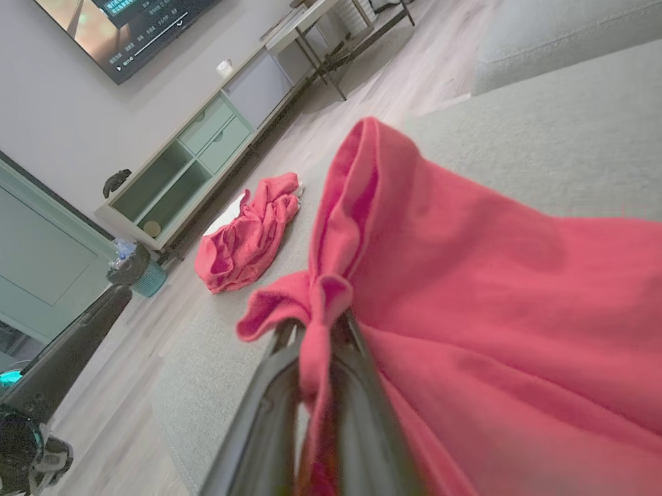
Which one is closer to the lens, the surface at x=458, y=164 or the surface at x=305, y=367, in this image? surface at x=305, y=367
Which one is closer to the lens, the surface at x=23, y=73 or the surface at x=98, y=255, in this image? surface at x=23, y=73
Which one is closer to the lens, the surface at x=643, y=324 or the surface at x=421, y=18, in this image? surface at x=643, y=324
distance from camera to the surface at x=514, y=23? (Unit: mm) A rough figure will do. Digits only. 500
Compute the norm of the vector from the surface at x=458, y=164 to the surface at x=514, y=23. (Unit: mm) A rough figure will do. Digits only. 354
